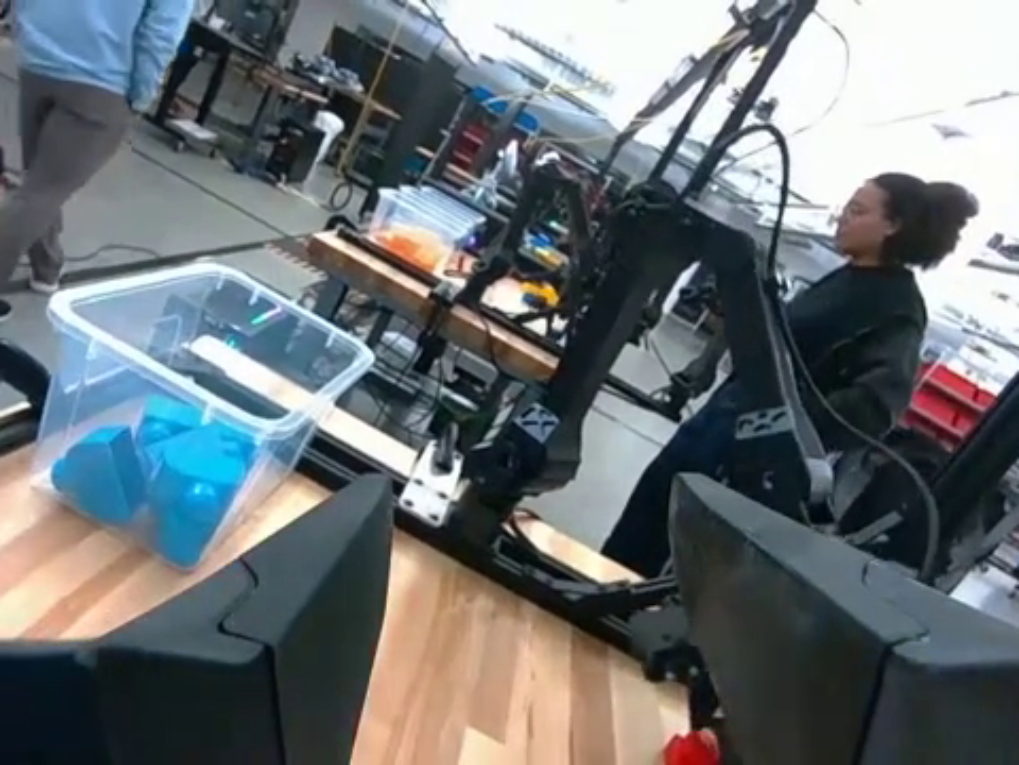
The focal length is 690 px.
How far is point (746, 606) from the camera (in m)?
0.082
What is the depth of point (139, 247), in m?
3.319
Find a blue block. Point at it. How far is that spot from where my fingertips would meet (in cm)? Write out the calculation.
Where the fingertips would meet: pixel (539, 508), depth ≈ 11.0 cm
Blue block: pixel (96, 474), depth ≈ 49.7 cm
Ahead = object depth − fingertip depth = 49.7 − 11.0 = 38.7 cm
Right of the fingertips ≈ -28.6 cm
Down from the fingertips ≈ 4.4 cm
Distance = √(ahead² + right² + down²) = √(38.7² + (-28.6)² + 4.4²) = 48.3 cm
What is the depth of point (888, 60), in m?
3.858
